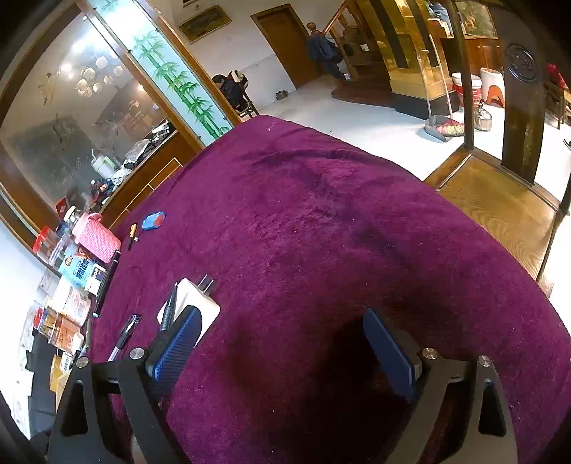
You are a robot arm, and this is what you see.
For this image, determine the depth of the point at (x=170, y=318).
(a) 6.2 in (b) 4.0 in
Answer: a
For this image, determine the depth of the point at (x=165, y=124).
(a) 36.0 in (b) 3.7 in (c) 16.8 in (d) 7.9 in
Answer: a
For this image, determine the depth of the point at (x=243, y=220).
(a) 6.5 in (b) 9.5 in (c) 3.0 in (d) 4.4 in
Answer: b
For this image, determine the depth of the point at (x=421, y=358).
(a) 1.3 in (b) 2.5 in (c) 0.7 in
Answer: b
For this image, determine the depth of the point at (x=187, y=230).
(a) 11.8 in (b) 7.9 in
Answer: a
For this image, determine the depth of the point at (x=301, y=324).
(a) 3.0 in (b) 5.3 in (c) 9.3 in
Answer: b
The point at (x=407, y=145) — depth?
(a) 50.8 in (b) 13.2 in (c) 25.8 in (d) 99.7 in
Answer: a
